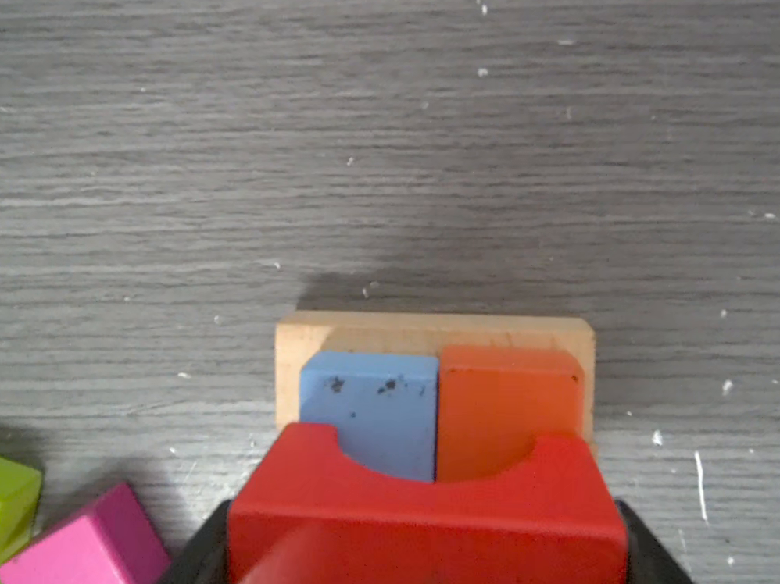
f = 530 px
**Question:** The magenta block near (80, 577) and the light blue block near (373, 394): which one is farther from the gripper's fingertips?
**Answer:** the magenta block

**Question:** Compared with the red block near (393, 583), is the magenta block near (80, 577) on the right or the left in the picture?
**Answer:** left

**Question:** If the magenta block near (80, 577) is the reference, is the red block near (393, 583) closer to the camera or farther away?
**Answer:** closer

